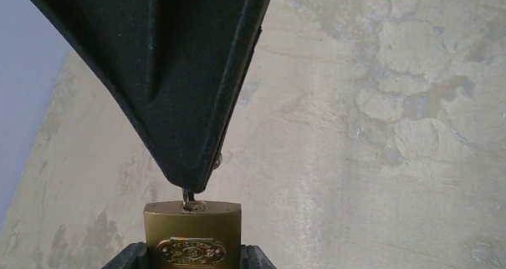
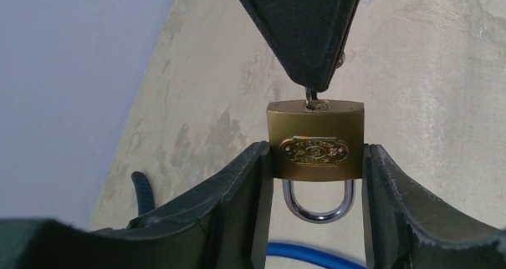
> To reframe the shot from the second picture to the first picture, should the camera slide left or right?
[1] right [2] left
[1]
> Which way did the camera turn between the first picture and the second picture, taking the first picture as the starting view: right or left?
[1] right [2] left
[2]
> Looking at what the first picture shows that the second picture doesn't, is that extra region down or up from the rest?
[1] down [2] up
[2]
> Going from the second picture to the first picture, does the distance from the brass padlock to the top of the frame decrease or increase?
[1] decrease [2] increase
[2]
